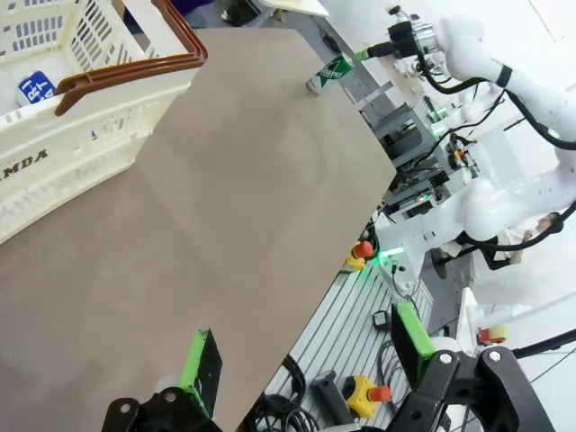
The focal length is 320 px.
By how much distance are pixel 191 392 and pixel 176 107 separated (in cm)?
47.7

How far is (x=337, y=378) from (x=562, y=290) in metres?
2.454

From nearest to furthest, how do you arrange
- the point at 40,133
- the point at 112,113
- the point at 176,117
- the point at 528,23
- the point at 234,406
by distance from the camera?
1. the point at 40,133
2. the point at 112,113
3. the point at 234,406
4. the point at 176,117
5. the point at 528,23

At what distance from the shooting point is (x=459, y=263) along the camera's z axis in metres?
3.118

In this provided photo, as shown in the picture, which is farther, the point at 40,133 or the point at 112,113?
the point at 112,113

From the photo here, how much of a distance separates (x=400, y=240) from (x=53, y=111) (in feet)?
2.879

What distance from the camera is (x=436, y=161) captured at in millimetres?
2123

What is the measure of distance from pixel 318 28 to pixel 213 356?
361.2cm

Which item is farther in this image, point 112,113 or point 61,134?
point 112,113

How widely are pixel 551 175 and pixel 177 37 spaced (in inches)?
31.79

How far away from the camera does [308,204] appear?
620mm

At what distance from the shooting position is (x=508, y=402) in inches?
2.70

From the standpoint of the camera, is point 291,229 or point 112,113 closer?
point 112,113

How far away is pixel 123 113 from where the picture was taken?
249 millimetres

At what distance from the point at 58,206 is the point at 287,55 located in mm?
696

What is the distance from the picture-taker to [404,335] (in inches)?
4.50

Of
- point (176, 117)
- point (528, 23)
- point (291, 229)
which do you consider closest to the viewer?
point (176, 117)

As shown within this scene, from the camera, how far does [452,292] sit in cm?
290.1

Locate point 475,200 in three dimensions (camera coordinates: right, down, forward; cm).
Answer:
(44.4, -8.0, 71.0)

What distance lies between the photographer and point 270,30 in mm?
774

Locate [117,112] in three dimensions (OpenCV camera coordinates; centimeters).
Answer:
(-15.1, -10.2, 23.7)

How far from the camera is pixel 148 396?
1.009ft

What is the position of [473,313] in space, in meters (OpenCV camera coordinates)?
(0.656, 0.294, 1.041)
